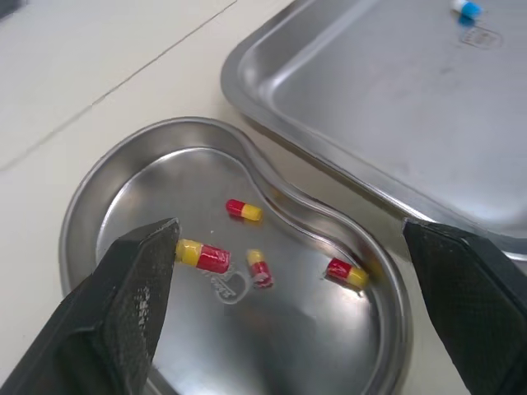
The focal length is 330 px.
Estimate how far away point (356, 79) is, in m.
0.207
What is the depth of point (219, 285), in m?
0.154
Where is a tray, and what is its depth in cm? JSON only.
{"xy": [306, 336], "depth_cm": 13.4}
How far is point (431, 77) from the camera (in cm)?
19.7
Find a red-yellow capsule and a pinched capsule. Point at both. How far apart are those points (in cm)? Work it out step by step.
Red-yellow capsule: at (260, 273), depth ≈ 15.0 cm
Pinched capsule: at (239, 209), depth ≈ 16.7 cm
Gap in the image plane ≈ 3.1 cm
Depth gap = 16.7 − 15.0 = 1.7 cm
Distance = √(gap in the image plane² + depth gap²) = √(3.1² + 1.7²) = 3.5 cm
